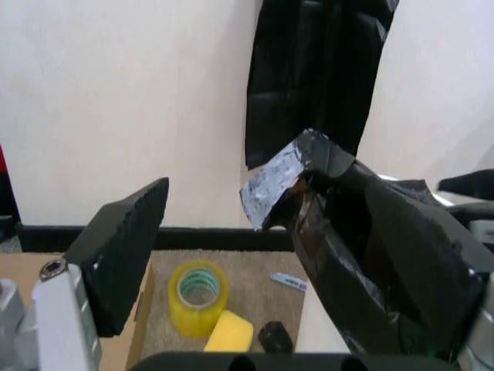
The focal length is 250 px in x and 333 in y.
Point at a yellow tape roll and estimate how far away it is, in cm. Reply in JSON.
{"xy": [194, 318], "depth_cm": 47.0}
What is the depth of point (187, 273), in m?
0.54
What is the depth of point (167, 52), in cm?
47.1
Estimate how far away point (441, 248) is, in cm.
8.2
